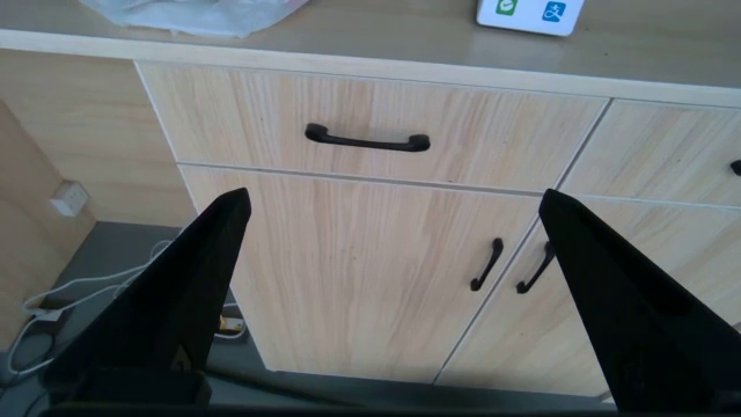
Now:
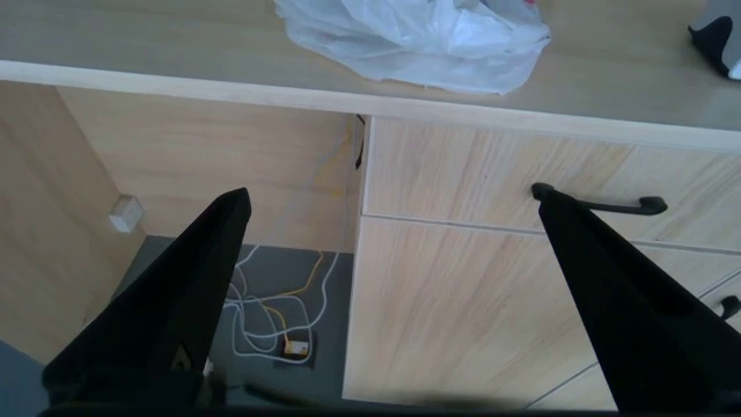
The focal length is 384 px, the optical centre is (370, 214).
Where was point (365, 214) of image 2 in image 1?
[179, 162]
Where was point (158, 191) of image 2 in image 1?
[98, 176]
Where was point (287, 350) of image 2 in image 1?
[222, 326]
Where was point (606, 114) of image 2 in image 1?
[337, 51]
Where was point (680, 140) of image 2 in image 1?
[406, 74]
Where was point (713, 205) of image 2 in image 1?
[475, 142]
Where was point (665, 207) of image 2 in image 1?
[427, 144]
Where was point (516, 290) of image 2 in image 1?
[355, 240]
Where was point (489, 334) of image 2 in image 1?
[359, 291]
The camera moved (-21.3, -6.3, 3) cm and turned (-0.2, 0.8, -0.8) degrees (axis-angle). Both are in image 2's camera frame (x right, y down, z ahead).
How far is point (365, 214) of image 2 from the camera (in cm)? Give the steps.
Same point in image 1: (179, 162)
Lens distortion: small
Corrected for the turn = (179, 162) rotated by (0.2, -0.8, 0.8) degrees = (173, 158)
Parallax in x = 173 - 365 = -192 px
Pixels from centre = 173 - 370 = -197 px
Depth = (focal length * move right - pixels from centre * move ahead) / parallax = (384 * (-21.3) - (-197) * 3) / (-192) = (-8179.2 - (-591)) / (-192) = -7588.2 / (-192) = 39.5 cm
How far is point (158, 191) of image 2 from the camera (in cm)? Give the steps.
Same point in image 1: (98, 176)
Lens distortion: small
Corrected for the turn = (98, 176) rotated by (0.2, -0.8, 0.8) degrees = (90, 170)
Parallax in x = 90 - 158 = -68 px
Pixels from centre = 90 - 370 = -280 px
Depth = (focal length * move right - pixels from centre * move ahead) / parallax = (384 * (-21.3) - (-280) * 3) / (-68) = (-8179.2 - (-840)) / (-68) = -7339.2 / (-68) = 107.9 cm
